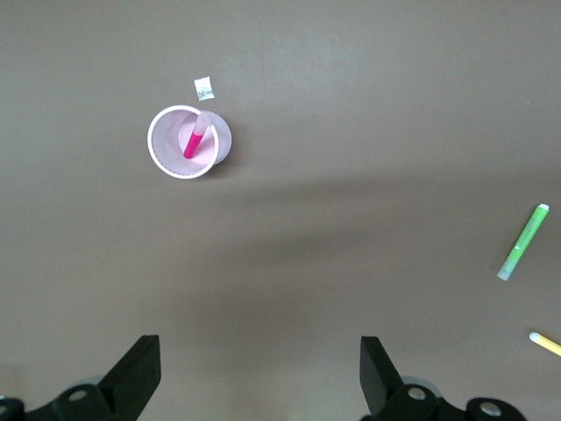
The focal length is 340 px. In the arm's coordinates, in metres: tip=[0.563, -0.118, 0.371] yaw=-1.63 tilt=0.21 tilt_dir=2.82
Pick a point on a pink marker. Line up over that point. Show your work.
Pink marker: at (203, 120)
Spot straight below the gripper: (289, 184)
Error right in the image: about -0.097 m
Error up in the image: about 0.100 m
Image right, in the arm's axes = (cos(yaw), sin(yaw)) = (cos(-1.63), sin(-1.63)) = (-0.059, -0.998)
Image up, in the arm's axes = (-sin(yaw), cos(yaw)) = (0.998, -0.059)
Move = error right * image right + error up * image up = -0.097 * (-0.059, -0.998) + 0.100 * (0.998, -0.059) = (0.106, 0.091) m
Target = tip + move = (0.563, -0.118) + (0.106, 0.091) = (0.669, -0.027) m
Distance to move = sqrt(0.106^2 + 0.091^2) = 0.140 m
Lined up before moving (within 0.02 m)? 0.140 >= 0.02, so no
